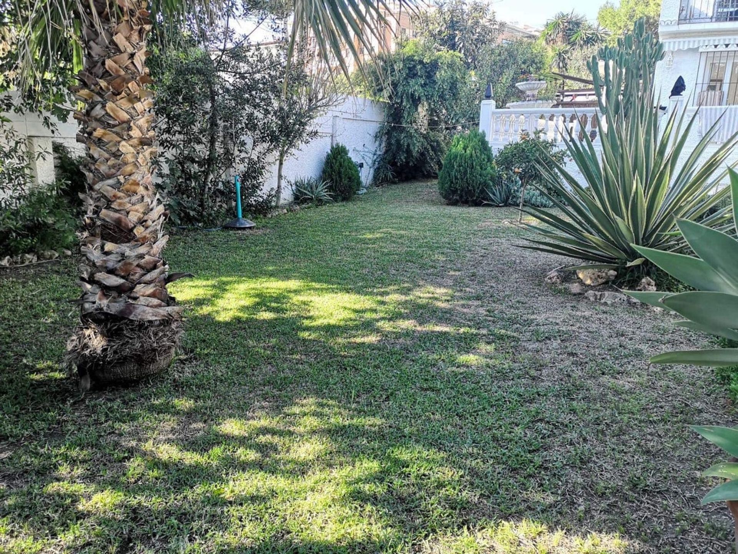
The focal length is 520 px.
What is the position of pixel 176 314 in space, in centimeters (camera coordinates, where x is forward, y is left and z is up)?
(353, 131, -25)

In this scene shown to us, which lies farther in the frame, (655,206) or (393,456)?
(655,206)

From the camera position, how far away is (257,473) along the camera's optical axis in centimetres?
256

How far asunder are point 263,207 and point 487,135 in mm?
6721

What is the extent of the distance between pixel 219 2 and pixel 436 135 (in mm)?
12043

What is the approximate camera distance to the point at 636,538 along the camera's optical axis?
2.17m

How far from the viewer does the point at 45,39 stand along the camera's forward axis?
4.33 metres

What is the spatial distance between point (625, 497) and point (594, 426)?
62 centimetres

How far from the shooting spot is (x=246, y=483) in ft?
8.14

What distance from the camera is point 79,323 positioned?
13.3 feet

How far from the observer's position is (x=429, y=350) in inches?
160

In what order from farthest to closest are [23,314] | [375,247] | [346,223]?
[346,223] → [375,247] → [23,314]

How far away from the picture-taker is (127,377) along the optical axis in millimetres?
3377

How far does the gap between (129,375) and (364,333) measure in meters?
1.83

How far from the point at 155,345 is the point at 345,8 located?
2385 mm

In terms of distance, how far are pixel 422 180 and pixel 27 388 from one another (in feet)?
44.4

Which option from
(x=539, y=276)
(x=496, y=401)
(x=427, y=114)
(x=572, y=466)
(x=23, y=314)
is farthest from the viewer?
(x=427, y=114)

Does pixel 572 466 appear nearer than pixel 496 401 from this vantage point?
Yes

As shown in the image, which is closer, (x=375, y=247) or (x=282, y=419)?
(x=282, y=419)

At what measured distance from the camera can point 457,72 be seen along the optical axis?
14.8 meters

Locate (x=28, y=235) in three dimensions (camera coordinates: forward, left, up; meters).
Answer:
(6.21, 4.08, 0.50)

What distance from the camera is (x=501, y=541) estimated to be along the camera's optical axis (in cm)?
214

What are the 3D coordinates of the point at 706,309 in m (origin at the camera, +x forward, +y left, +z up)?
(1.57, -1.02, -0.10)
